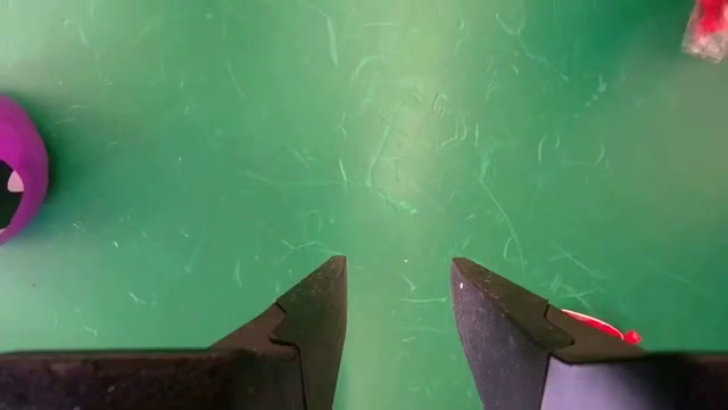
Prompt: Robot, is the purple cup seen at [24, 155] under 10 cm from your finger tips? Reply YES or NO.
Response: NO

